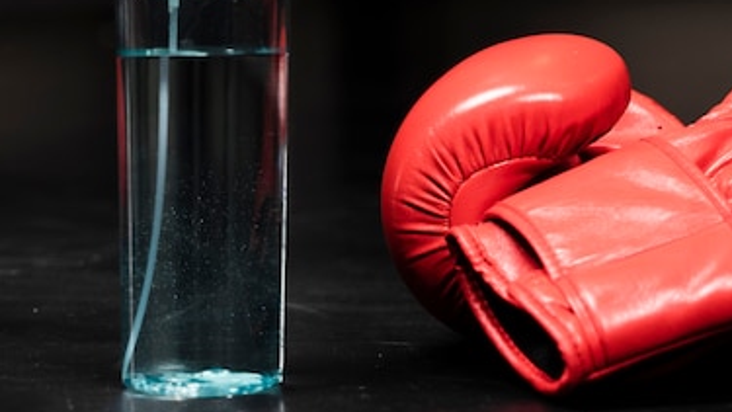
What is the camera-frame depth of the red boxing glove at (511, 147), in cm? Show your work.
Edges: (395, 265), (612, 48)
True size across the line of sight ≈ 13.1 cm
Apparent size = √((612 − 395)² + (265 − 48)²) = 307 px
Focal length ≈ 3570 px
Distance from the camera = focal length × true size / apparent size = 3570 × 13.1 / 307 = 152.3 cm
